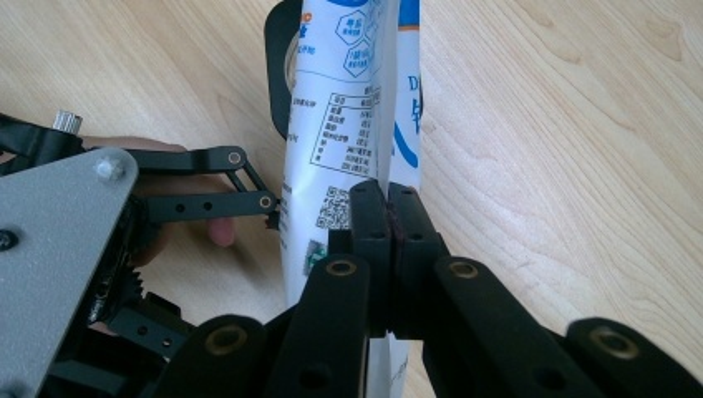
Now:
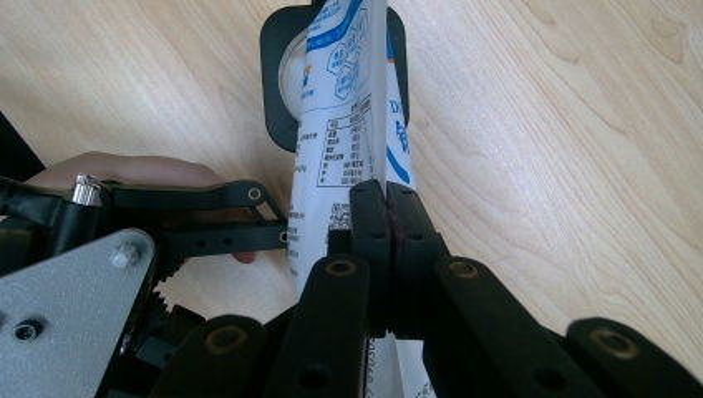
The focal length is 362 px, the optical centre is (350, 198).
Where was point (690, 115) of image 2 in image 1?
[696, 110]
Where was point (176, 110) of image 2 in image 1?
[172, 121]
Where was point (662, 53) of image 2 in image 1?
[660, 52]
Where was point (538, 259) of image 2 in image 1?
[558, 264]
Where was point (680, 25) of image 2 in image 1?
[674, 25]
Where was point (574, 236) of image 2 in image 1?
[594, 238]
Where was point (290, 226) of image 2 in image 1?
moved
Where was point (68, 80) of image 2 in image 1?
[58, 93]
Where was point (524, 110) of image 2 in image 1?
[531, 110]
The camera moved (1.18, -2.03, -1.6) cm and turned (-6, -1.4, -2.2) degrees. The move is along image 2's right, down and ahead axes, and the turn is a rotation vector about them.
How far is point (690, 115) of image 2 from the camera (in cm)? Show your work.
Same point in image 1: (696, 110)
Lens distortion: small
With the camera's turn undone = (696, 110) rotated by (6, 1.4, 2.2) degrees = (728, 80)
Shift in x = 728 − 690 = 38 px
Pixels from centre = 728 − 350 = 378 px
Depth = (focal length × move right − pixels from centre × move ahead) / shift = (362 × 1.18 − 378 × (-1.6)) / 38 = (427.16 − (-604.8)) / 38 = 1031.96 / 38 = 27.2 cm
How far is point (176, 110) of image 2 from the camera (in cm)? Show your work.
Same point in image 1: (172, 121)
Lens distortion: small
With the camera's turn undone = (172, 121) rotated by (6, 1.4, 2.2) degrees = (182, 75)
Shift in y = 75 − 110 = -35 px
Pixels from centre = 75 − 198 = -123 px
Depth = (focal length × move down − pixels from centre × move ahead) / shift = (362 × (-2.03) − (-123) × (-1.6)) / (-35) = (-734.86 − 196.8) / (-35) = -931.66 / (-35) = 26.6 cm
